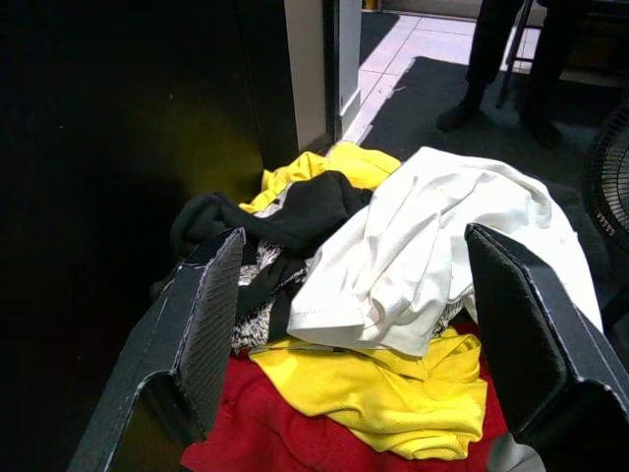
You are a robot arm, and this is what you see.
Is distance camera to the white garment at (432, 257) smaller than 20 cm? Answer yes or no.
No.

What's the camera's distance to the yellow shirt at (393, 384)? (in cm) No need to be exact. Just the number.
30

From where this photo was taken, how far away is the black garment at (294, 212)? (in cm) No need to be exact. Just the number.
31

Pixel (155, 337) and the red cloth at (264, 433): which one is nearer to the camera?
pixel (155, 337)

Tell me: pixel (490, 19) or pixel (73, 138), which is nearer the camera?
pixel (73, 138)

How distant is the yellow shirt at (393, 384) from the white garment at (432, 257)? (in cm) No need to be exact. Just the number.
10

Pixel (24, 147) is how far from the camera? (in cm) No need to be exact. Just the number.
22

